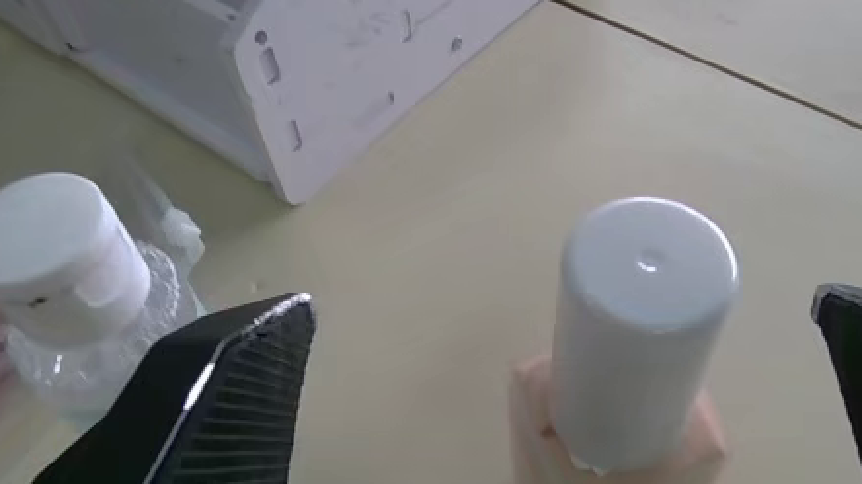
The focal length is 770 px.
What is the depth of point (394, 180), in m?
0.258
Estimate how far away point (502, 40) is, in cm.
30.3
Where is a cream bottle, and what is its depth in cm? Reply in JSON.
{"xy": [617, 436], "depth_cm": 12.1}
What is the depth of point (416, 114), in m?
0.279
